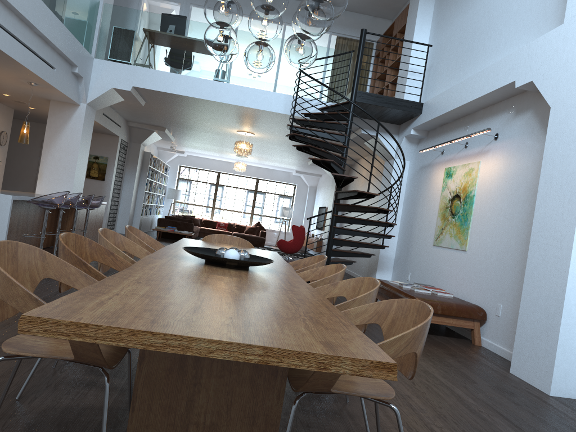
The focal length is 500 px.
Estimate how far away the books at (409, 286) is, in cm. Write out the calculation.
Edge pixels: (398, 286), (420, 287)
Real size ~ 28.9 cm
Apparent size = sqrt((420 - 398)**2 + (287 - 286)**2) = 22 px
Distance = focal length * real size / apparent size = 500 * 28.9 / 22 = 656.8 cm
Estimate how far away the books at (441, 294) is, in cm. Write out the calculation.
Edge pixels: (431, 291), (453, 295)
Real size ~ 28.9 cm
Apparent size = sqrt((453 - 431)**2 + (295 - 291)**2) = 22 px
Distance = focal length * real size / apparent size = 500 * 28.9 / 22 = 656.8 cm
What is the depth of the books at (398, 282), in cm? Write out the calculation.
Edge pixels: (388, 281), (406, 283)
Real size ~ 25.3 cm
Apparent size = sqrt((406 - 388)**2 + (283 - 281)**2) = 18 px
Distance = focal length * real size / apparent size = 500 * 25.3 / 18 = 702.8 cm
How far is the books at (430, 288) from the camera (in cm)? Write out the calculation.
Edge pixels: (419, 284), (445, 291)
Real size ~ 36.5 cm
Apparent size = sqrt((445 - 419)**2 + (291 - 284)**2) = 27 px
Distance = focal length * real size / apparent size = 500 * 36.5 / 27 = 675.9 cm
